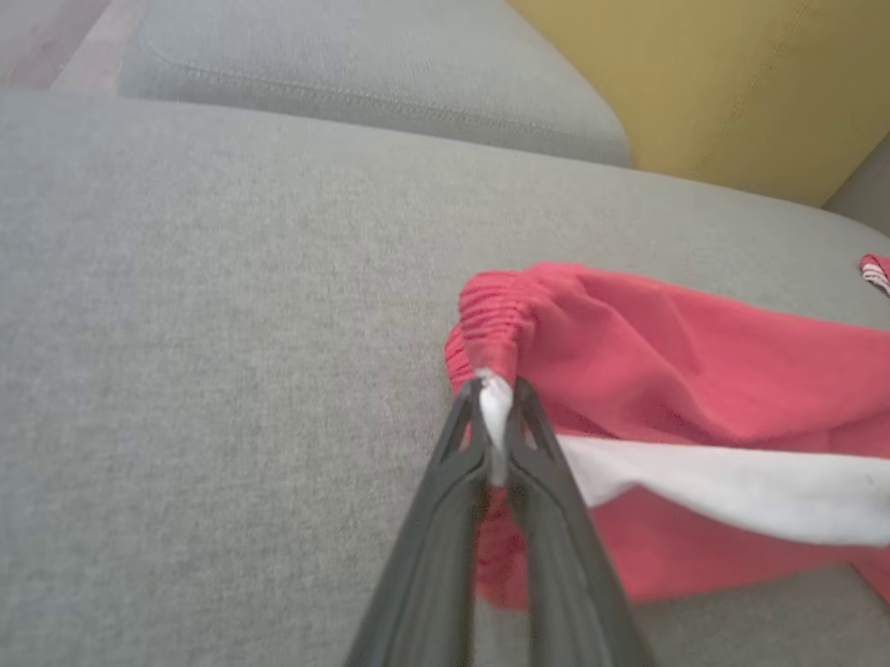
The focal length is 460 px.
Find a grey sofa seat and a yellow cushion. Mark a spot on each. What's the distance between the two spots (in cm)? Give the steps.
Grey sofa seat: at (438, 68), depth ~ 46.6 cm
Yellow cushion: at (759, 89), depth ~ 49.8 cm
Offset in the image plane ~ 35.6 cm
Depth offset = 49.8 - 46.6 = 3.2 cm
Total distance = sqrt(offset in the image plane**2 + depth offset**2) = sqrt(35.6**2 + 3.2**2) = 35.7 cm
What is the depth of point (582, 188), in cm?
31.2
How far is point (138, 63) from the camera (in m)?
0.37
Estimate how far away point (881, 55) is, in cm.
48.2
